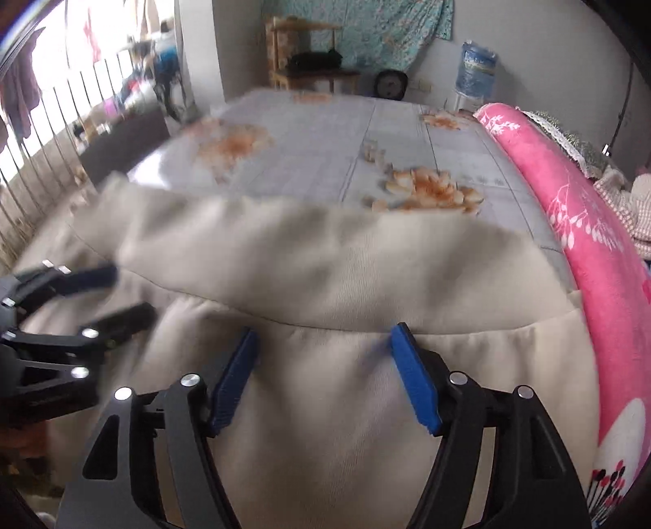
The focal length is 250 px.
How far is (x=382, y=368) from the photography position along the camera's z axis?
103 millimetres

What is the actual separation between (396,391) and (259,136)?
364 millimetres

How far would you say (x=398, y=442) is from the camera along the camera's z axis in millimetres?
87

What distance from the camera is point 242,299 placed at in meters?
0.119

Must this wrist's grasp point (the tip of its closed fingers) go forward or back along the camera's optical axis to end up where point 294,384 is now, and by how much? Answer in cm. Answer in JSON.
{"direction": "back", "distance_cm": 2.4}

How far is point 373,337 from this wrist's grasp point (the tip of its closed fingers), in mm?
29

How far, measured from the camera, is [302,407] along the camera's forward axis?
0.100 metres

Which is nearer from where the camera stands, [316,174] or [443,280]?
[443,280]

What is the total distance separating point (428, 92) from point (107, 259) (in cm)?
202.1

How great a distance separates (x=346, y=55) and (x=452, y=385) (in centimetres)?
199.8

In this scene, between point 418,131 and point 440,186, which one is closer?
point 440,186

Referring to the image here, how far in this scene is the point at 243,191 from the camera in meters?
0.240

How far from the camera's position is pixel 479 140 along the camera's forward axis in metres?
0.339

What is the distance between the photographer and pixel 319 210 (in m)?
0.168

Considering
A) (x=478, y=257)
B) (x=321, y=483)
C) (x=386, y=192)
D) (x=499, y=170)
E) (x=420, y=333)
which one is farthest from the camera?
(x=499, y=170)

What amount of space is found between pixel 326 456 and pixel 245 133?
0.405 m

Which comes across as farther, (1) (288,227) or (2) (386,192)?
(2) (386,192)

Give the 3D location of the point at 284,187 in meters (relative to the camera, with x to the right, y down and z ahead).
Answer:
(-0.039, -0.083, 0.243)

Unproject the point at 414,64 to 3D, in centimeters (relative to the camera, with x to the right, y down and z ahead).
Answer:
(65.3, -144.8, 124.5)

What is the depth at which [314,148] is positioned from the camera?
11.73 inches

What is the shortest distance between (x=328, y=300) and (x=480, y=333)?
0.086 m

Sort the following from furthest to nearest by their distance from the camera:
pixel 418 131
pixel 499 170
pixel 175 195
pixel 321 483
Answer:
pixel 418 131 → pixel 499 170 → pixel 175 195 → pixel 321 483

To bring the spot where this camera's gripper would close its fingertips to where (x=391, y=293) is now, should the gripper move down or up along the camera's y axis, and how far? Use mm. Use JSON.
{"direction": "up", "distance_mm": 24}

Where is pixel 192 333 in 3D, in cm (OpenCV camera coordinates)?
(-6.2, 3.1, 10.5)

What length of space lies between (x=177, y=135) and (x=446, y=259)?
0.474 metres

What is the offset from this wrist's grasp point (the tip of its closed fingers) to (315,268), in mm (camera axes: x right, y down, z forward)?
(-5, -36, 6)

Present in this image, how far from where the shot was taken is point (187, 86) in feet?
4.132
